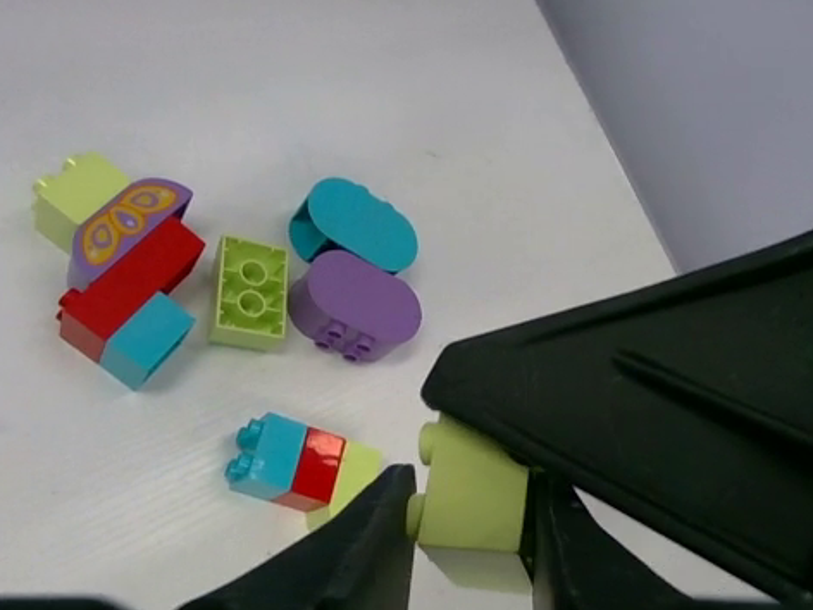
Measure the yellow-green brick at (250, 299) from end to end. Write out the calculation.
Actual size ≈ 5.0 cm
Opposite edges: (246, 347), (255, 244)
Size in the image = √((255 − 246)² + (347 − 244)²) = 103 px
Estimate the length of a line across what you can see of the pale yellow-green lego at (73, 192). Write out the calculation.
Actual size ≈ 4.2 cm
Opposite edges: (40, 232), (104, 157)
Size in the image = √((104 − 40)² + (232 − 157)²) = 99 px
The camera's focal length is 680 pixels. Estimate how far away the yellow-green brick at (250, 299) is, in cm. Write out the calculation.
Distance = focal length × actual size ÷ size in the image = 680 × 5.0 ÷ 103 = 33.0 cm
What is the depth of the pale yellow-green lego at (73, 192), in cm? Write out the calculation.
Distance = focal length × actual size ÷ size in the image = 680 × 4.2 ÷ 99 = 28.8 cm
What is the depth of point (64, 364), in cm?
28.0
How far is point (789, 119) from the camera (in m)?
0.49
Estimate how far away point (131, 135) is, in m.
0.32
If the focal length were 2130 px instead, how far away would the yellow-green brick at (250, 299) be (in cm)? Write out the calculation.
Distance = focal length × actual size ÷ size in the image = 2130 × 5.0 ÷ 103 = 103.4 cm
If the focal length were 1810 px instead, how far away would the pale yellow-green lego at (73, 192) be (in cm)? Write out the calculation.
Distance = focal length × actual size ÷ size in the image = 1810 × 4.2 ÷ 99 = 76.8 cm
